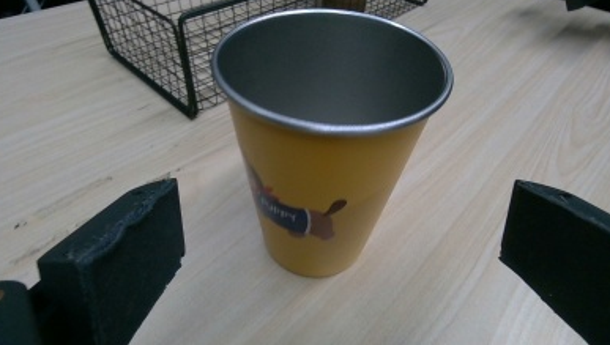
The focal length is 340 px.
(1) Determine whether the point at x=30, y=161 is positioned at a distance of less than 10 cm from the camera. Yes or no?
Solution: no
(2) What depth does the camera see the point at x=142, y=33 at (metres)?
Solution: around 0.377 m
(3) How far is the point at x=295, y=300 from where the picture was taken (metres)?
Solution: around 0.178 m
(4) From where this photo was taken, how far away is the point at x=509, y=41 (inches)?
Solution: around 15.4 in
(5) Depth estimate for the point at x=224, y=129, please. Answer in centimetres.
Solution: around 26.9 cm
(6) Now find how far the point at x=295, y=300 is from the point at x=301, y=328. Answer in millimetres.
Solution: around 15 mm
